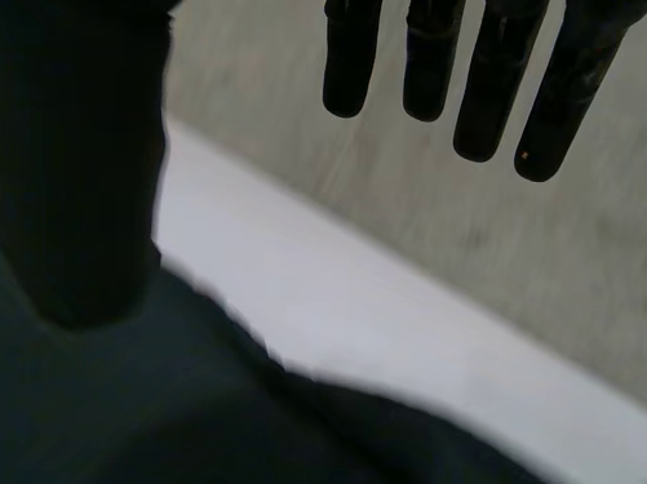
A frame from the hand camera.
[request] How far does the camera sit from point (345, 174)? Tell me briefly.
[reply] Measured from the camera, point (345, 174) is 685 mm away.
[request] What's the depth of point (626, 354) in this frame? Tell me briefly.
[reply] The range from the camera to point (626, 354) is 563 mm.
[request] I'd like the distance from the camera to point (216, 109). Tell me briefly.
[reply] Point (216, 109) lies at roughly 760 mm from the camera.
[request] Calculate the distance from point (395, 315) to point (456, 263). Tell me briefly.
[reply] As the crow flies, point (395, 315) to point (456, 263) is 175 mm.
